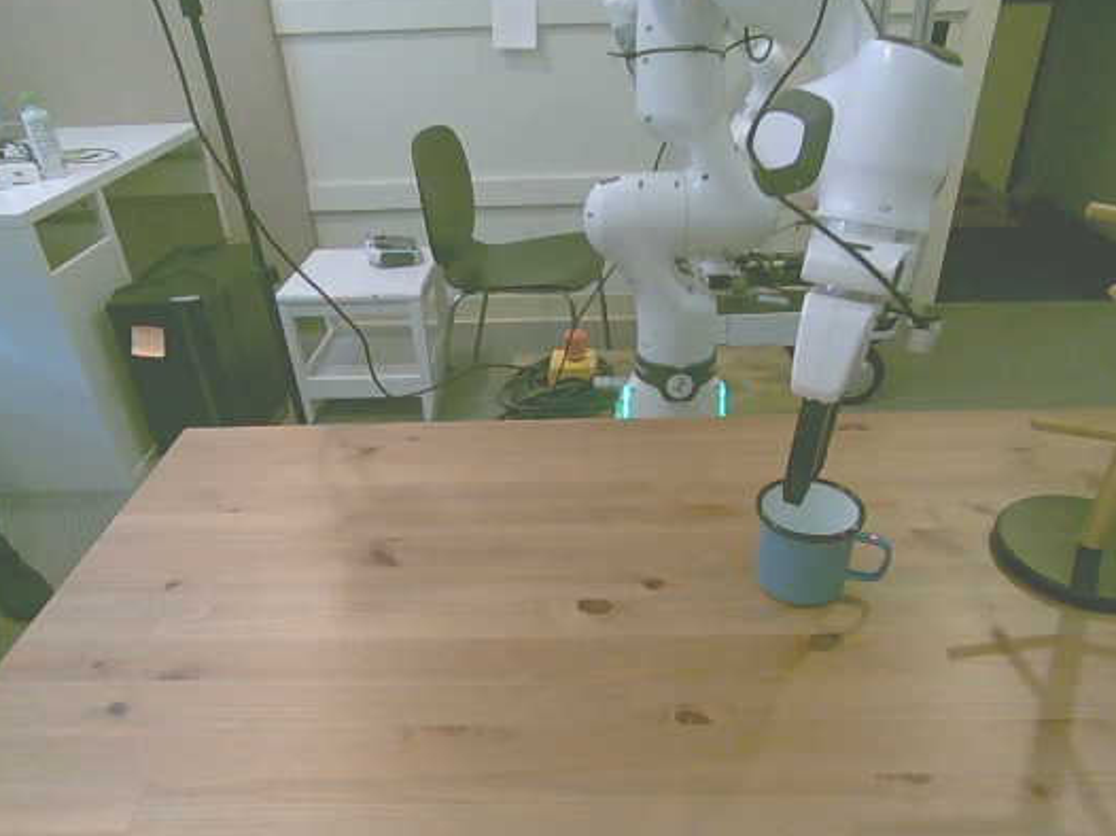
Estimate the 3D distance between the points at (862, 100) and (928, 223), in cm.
10.2
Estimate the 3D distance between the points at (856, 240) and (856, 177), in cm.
4.5
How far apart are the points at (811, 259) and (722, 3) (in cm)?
33.5
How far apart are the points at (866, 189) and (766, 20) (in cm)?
27.5
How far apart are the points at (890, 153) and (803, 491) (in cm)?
25.9
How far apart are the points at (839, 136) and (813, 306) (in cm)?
13.6
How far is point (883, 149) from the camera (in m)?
0.592
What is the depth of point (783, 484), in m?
0.683
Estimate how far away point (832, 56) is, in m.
0.771
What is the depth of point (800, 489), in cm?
67.8
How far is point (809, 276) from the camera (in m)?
0.597
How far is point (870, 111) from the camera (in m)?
0.593
